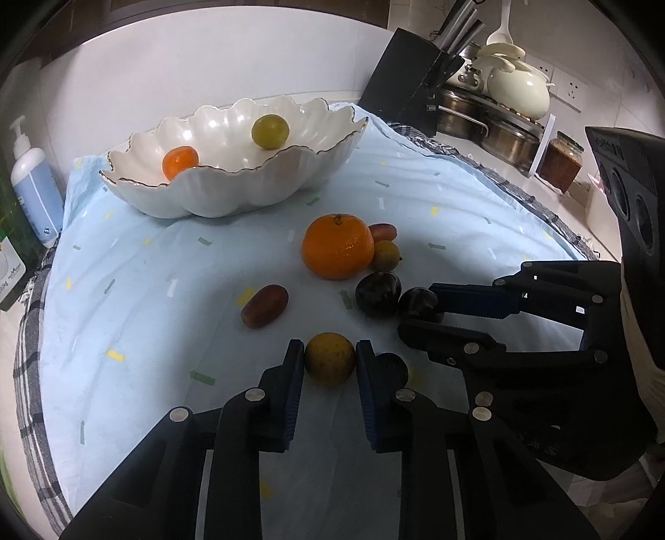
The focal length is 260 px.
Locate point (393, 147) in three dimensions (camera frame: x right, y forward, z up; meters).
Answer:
(0.101, 0.355, 0.213)

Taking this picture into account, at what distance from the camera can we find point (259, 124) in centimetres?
26.6

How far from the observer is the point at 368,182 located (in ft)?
0.855

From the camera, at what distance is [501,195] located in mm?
282

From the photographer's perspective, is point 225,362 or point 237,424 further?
point 225,362

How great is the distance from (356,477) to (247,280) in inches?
5.25

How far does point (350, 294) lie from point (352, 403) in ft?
0.227

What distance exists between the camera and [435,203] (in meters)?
0.244

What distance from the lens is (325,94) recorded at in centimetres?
42.4

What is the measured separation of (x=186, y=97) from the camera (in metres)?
0.260

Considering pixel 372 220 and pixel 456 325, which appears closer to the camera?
pixel 456 325

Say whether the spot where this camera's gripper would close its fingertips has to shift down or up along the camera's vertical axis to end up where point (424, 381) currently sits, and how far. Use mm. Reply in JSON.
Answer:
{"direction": "down", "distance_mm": 20}

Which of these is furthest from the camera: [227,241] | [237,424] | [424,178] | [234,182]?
[424,178]

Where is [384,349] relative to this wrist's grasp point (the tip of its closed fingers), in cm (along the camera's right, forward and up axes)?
(3.1, 0.8, -0.3)

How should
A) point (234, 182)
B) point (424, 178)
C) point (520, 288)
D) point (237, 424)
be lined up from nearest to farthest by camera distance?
point (237, 424), point (520, 288), point (234, 182), point (424, 178)

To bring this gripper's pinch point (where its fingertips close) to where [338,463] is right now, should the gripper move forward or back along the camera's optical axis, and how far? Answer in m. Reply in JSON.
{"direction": "back", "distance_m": 0.033}

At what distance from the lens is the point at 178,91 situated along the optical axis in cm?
24.4

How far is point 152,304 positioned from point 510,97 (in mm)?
670

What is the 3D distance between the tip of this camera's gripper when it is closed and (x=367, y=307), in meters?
0.033

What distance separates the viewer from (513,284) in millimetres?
116

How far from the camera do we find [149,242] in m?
0.178

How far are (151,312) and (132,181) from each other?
9.0 cm

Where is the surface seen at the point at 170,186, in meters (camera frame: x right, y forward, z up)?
(-0.101, 0.132, 0.061)

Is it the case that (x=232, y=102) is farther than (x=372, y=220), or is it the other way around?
(x=232, y=102)

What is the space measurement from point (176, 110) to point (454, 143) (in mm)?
543

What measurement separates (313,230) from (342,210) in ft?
0.242

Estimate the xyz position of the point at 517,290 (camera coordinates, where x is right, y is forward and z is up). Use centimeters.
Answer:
(10.5, 11.4, -0.5)
